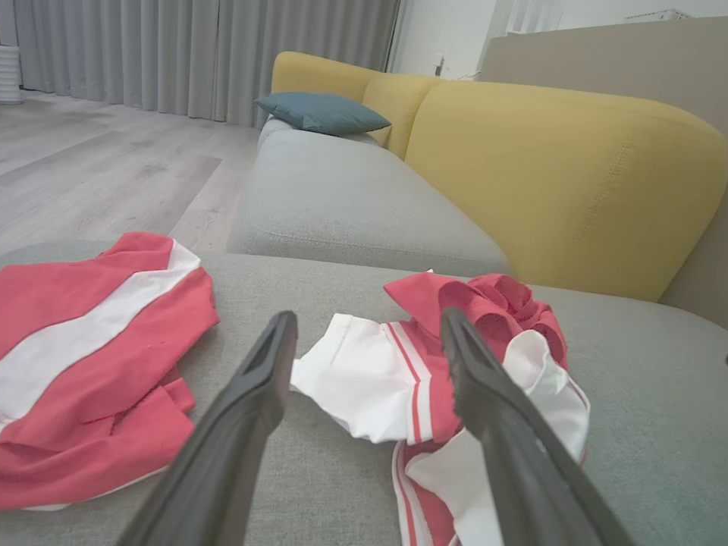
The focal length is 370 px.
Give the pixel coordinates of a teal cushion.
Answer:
(321,112)

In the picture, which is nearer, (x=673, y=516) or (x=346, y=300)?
(x=673, y=516)

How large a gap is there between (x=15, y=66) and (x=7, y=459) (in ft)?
11.468

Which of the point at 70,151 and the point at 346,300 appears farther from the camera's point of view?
the point at 70,151

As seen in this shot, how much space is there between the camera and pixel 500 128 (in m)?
0.960

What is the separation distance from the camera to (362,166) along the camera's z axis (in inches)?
43.38

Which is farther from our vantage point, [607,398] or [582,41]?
[582,41]

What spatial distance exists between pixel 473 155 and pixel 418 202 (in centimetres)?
30.9

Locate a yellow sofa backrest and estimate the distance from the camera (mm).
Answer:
(563, 175), 715 mm

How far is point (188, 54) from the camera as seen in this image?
124.03 inches

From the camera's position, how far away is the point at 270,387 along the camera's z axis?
0.080 metres

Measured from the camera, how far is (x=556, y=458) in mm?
59

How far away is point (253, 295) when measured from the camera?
1.211ft

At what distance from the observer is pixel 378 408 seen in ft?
0.767

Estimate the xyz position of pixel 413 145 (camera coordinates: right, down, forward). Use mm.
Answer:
(207, -532, 1565)

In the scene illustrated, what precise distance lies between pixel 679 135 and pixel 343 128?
129.6 centimetres

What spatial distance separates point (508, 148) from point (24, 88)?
13.212 feet

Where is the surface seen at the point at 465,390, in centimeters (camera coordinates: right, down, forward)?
(2.2, 2.6, 8.0)

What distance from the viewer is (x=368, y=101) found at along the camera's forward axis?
2462 mm
